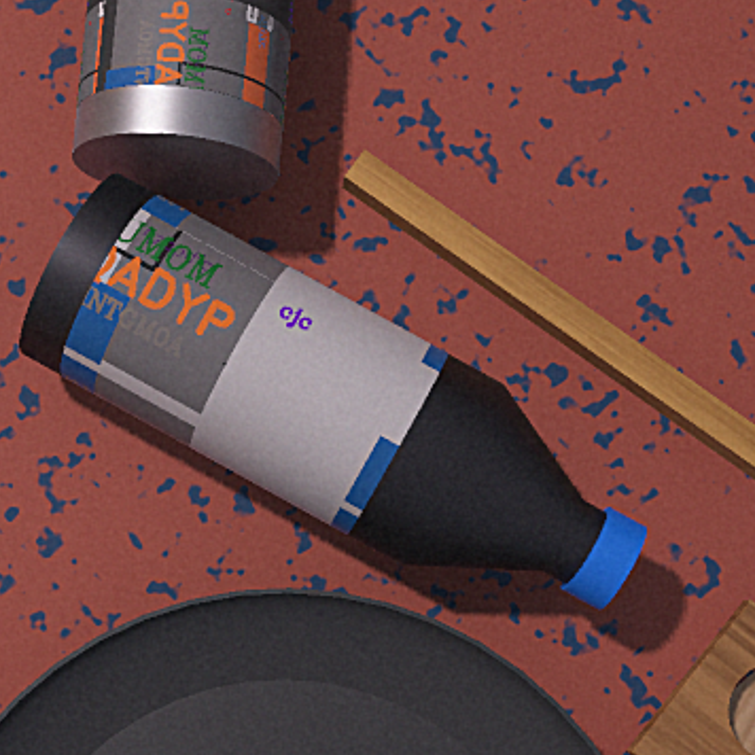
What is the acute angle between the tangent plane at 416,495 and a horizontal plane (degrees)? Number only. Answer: 29
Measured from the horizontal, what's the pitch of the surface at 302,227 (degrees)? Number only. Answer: 0
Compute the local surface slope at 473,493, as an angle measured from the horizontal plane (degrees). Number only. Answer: 30
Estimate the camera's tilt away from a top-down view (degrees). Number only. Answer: 12
